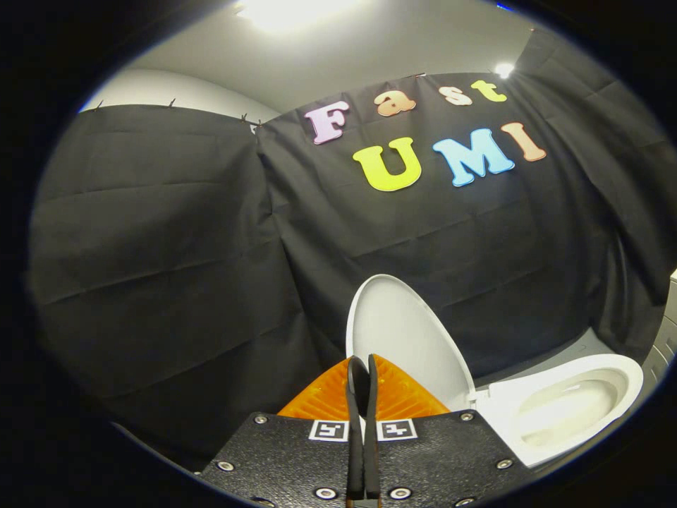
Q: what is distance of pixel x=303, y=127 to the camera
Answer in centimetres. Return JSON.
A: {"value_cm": 119.0}
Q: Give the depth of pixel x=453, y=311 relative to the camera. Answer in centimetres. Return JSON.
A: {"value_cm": 89.8}
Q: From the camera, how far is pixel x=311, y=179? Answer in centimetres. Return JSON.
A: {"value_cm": 113.1}
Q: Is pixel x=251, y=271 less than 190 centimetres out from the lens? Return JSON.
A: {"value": true}
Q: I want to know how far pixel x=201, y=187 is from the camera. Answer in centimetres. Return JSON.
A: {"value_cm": 79.4}
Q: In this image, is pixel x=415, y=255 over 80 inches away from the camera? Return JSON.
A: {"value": false}
